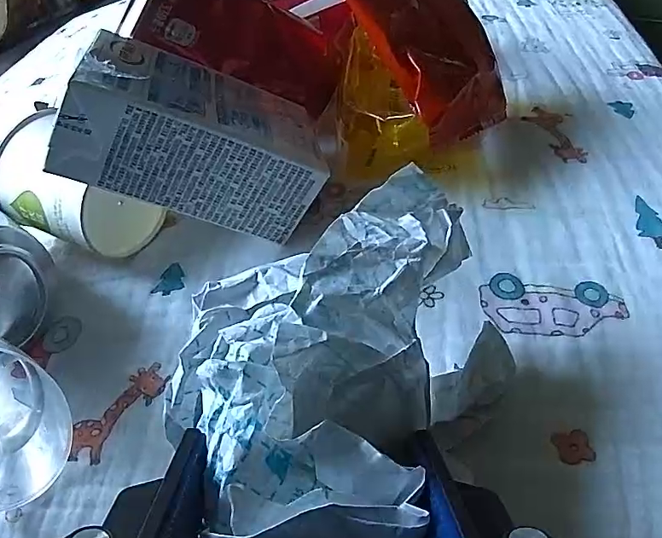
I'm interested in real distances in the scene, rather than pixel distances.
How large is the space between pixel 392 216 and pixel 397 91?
0.351 feet

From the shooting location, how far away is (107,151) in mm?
176

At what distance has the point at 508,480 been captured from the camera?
13.6 cm

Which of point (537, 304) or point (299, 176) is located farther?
point (299, 176)

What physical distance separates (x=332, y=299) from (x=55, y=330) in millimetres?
161

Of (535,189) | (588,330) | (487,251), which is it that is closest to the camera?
(588,330)

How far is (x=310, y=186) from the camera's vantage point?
0.673 feet

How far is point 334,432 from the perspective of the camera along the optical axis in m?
0.099

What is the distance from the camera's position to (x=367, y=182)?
241 mm

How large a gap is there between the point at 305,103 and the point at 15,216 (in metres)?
0.156

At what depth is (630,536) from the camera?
0.115 m

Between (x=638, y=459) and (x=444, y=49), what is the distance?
7.08 inches

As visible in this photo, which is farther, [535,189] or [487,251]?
[535,189]

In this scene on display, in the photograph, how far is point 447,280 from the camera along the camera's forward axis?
0.193 meters

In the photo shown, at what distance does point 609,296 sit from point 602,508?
80 mm

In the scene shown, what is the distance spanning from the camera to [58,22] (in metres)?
0.826

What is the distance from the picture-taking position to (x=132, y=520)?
0.079 metres

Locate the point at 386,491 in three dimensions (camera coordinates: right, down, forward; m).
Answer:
(0.011, 0.042, 0.093)

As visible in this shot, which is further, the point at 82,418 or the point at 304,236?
the point at 304,236

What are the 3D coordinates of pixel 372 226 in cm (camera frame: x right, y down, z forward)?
(1.1, -1.1, 13.4)

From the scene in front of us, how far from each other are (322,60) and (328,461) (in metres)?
0.203

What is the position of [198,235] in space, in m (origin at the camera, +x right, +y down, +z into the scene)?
(-0.062, -0.016, 0.242)

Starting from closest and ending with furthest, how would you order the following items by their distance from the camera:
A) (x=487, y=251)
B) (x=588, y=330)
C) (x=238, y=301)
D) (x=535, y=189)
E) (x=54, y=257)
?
(x=238, y=301) < (x=588, y=330) < (x=487, y=251) < (x=535, y=189) < (x=54, y=257)
